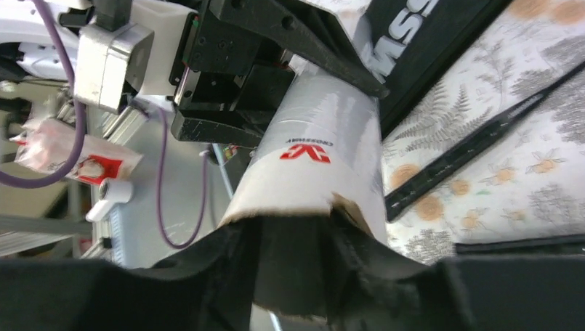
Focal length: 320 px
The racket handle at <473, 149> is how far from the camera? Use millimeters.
329 millimeters.

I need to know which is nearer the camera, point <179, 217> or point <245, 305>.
Point <245, 305>.

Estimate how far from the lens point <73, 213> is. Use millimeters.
2272 millimeters.

